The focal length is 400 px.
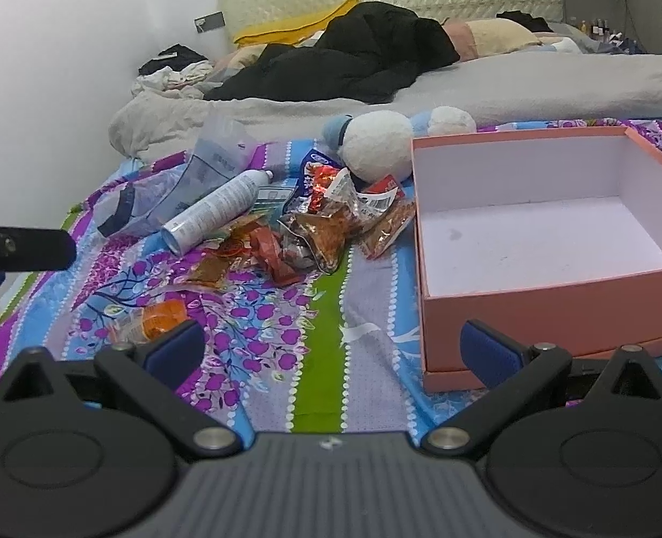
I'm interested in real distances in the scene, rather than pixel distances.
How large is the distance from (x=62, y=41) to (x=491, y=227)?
1732 mm

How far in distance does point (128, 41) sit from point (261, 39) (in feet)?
2.385

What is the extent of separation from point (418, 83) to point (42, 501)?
3.474ft

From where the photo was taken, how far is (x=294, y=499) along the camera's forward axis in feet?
0.155

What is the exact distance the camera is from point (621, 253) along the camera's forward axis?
41.8cm

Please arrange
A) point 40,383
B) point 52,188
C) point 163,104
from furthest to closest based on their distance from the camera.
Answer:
point 52,188 → point 163,104 → point 40,383

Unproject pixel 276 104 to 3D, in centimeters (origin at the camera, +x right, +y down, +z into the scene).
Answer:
(-12.5, -37.2, 84.7)

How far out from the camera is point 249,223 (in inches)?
22.77

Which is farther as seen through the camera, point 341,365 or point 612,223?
point 612,223

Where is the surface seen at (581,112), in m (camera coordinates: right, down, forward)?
(0.526, -0.314, 0.669)

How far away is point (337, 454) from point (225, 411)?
1.129 ft

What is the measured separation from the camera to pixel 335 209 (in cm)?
54.7

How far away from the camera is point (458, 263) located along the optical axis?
1.576 feet

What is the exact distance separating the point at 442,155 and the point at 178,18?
2.110 meters

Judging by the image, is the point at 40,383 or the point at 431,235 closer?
the point at 40,383

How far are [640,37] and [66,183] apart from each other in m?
2.839

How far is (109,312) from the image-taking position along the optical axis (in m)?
0.494

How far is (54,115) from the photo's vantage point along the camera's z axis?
1208 millimetres

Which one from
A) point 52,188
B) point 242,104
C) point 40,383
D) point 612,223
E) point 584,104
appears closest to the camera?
point 40,383

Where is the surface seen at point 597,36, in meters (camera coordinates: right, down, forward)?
(1.435, -1.196, 1.506)

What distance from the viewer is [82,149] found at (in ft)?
4.590

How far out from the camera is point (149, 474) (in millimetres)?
48

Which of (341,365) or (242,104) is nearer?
(341,365)
